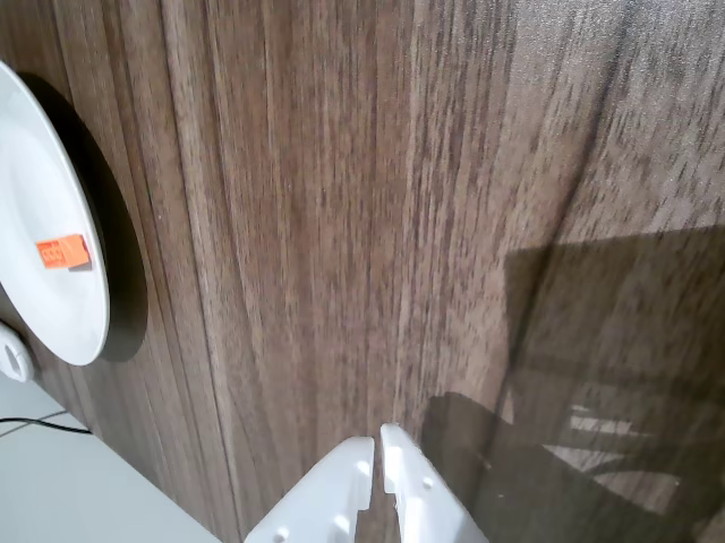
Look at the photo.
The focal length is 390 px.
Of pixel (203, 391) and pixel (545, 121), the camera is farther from pixel (203, 391).
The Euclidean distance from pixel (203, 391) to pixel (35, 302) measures 6.7 in.
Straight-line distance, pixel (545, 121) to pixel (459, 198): 1.0 in.
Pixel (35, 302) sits 11.8 in from the camera.
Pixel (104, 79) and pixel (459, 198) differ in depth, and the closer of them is pixel (459, 198).
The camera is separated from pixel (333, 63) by 4.5 in.
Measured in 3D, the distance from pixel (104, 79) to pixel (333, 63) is 5.1 in.
